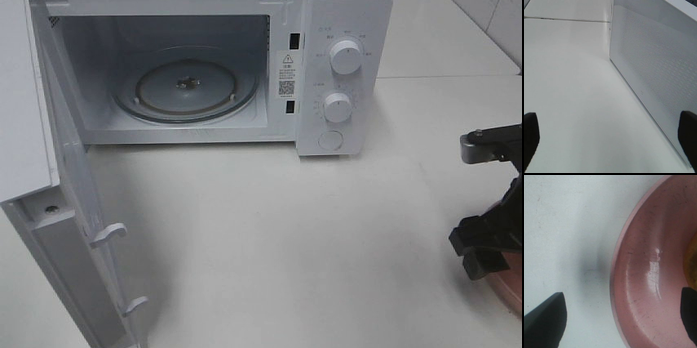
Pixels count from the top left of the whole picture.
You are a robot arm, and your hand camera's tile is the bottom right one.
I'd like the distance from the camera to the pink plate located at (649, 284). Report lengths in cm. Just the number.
15.7
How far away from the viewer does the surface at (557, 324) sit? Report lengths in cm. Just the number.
11.3
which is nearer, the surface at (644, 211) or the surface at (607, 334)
surface at (644, 211)
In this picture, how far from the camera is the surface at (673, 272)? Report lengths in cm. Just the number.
15.4
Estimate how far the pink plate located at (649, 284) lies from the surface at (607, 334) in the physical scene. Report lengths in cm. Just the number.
6.5
